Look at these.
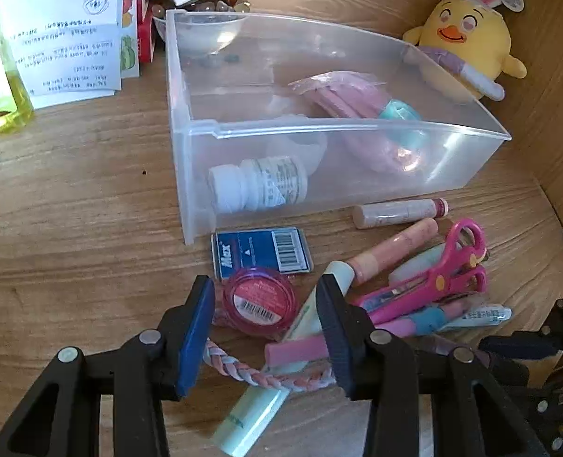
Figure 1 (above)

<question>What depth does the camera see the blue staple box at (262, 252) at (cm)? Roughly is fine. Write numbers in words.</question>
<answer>fifteen centimetres</answer>
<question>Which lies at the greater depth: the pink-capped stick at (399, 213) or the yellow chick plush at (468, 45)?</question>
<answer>the yellow chick plush</answer>
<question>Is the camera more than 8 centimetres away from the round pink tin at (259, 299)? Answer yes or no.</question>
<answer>yes</answer>
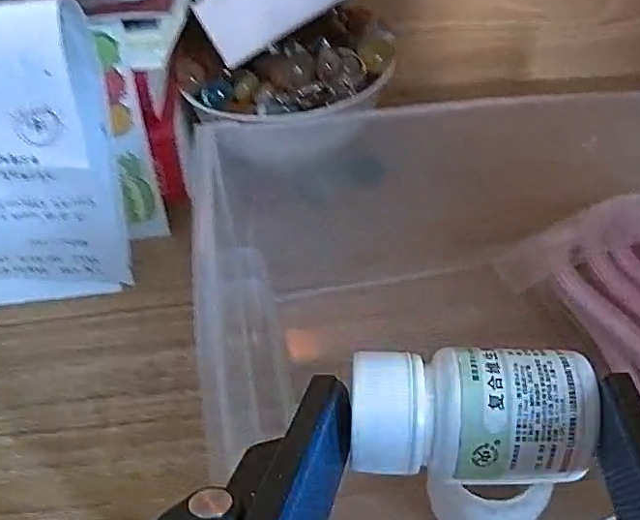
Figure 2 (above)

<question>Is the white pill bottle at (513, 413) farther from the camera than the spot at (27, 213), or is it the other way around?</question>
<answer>the spot at (27, 213)</answer>
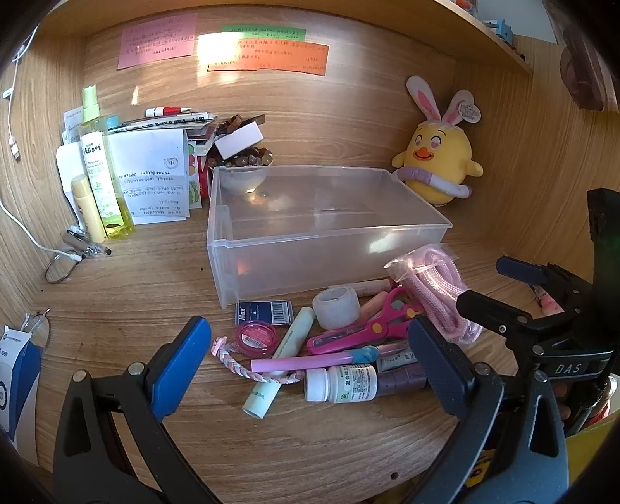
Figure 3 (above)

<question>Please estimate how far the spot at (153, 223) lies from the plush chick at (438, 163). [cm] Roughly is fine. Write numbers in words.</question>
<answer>forty-nine centimetres</answer>
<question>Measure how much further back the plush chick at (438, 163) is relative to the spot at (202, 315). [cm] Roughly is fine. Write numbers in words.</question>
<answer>seventeen centimetres</answer>
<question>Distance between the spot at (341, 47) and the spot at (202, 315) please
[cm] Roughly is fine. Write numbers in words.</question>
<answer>forty-eight centimetres</answer>
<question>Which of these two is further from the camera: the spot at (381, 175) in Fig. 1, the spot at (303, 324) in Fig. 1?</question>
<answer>the spot at (381, 175) in Fig. 1</answer>
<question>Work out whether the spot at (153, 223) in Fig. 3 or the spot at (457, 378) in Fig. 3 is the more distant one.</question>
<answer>the spot at (153, 223) in Fig. 3</answer>
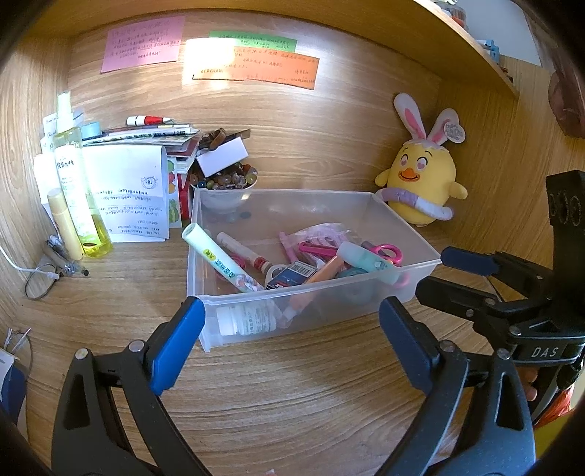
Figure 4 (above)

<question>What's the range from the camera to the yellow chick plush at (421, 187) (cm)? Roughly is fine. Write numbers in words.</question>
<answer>thirty-six centimetres</answer>
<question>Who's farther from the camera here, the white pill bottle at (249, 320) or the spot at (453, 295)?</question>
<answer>the white pill bottle at (249, 320)</answer>
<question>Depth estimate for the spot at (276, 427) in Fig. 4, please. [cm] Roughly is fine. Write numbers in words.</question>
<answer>thirteen centimetres</answer>
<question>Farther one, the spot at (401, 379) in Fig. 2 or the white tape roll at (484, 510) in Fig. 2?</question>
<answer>the white tape roll at (484, 510) in Fig. 2</answer>
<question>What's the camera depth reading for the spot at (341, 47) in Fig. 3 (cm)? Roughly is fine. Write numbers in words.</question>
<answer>thirty-one centimetres</answer>
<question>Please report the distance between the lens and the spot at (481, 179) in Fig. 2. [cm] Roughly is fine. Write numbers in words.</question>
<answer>twenty-three centimetres</answer>
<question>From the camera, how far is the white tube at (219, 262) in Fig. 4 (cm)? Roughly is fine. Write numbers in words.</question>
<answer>seventeen centimetres</answer>
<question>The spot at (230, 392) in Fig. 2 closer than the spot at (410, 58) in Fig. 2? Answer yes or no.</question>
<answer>yes</answer>
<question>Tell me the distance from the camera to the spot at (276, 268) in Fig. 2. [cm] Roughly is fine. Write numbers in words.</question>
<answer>twenty-five centimetres</answer>
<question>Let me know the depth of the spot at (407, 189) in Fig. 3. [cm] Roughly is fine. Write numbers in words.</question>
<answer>thirty centimetres</answer>
